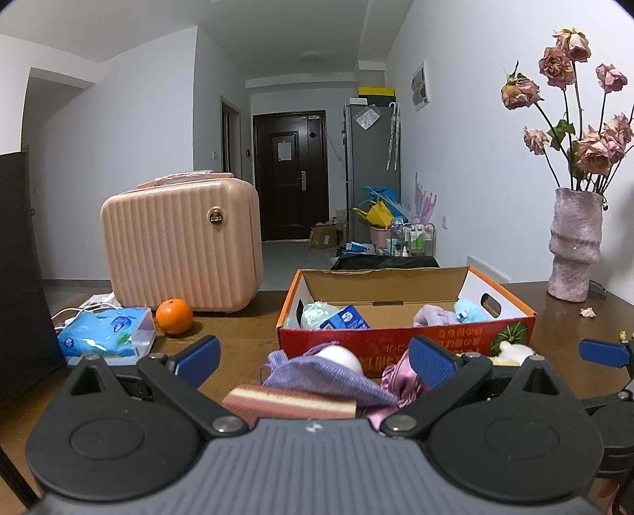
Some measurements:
Which is the more faraway one, point (514, 96) or point (268, 249)? Return JSON.
Answer:
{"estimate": "point (268, 249)"}
Given 0.7 metres, is point (464, 349) nearer the camera than that? Return JSON.
Answer:
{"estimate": true}
Distance of point (343, 78) from the lens? Give it in metres. Return JSON.
Answer:
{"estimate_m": 3.92}
Point (308, 224) and point (240, 24): which is further from the camera? Return JSON.
Answer:
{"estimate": "point (308, 224)"}
Let me know the depth of point (340, 214). Give it in metres. Return JSON.
Answer:
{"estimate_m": 4.69}
How far is point (514, 96) from point (343, 78)? Give it in metres. Return JSON.
Answer:
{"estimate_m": 4.47}
